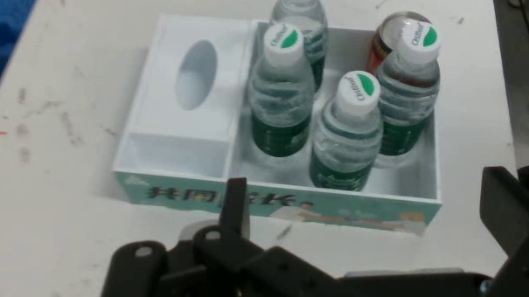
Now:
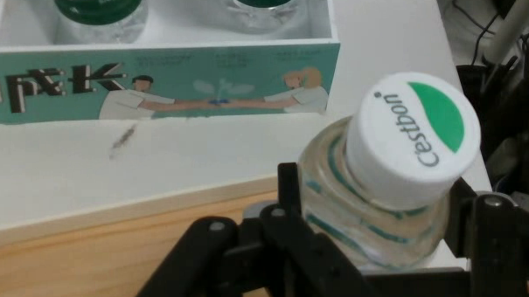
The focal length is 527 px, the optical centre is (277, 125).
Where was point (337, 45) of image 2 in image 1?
[440, 205]
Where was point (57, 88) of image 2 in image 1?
[252, 200]
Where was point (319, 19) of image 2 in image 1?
[427, 174]
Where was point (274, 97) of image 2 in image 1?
[389, 222]
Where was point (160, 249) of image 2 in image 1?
out of view
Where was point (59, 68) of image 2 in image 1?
[259, 192]
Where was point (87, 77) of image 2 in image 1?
[273, 198]
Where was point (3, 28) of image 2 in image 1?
[230, 163]
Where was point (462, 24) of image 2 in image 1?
out of view
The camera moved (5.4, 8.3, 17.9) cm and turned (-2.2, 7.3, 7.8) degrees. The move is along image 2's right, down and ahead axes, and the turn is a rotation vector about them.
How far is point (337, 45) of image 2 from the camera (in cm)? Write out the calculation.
Same point in image 1: (440, 205)
Lens distortion: small
Corrected for the turn = (440, 205) rotated by (2.2, -7.3, -7.8) degrees = (376, 165)
Shift in y = 165 − 45 = 120 px
Pixels from centre = 165 − 125 = 40 px
Depth = (focal length × move down − pixels from centre × move ahead) ÷ shift = (527 × 8.3 − 40 × 17.9) ÷ 120 = (4374.1 − 716) ÷ 120 = 3658.1 ÷ 120 = 30.5 cm
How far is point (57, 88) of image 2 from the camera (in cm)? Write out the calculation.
Same point in image 1: (252, 200)
Lens distortion: small
Corrected for the turn = (252, 200) rotated by (2.2, -7.3, -7.8) degrees = (194, 188)
Shift in x = 194 − 57 = 137 px
Pixels from centre = 194 − 277 = -83 px
Depth = (focal length × move right − pixels from centre × move ahead) ÷ shift = (527 × 5.4 − (-83) × 17.9) ÷ 137 = (2845.8 − (-1485.7)) ÷ 137 = 4331.5 ÷ 137 = 31.6 cm
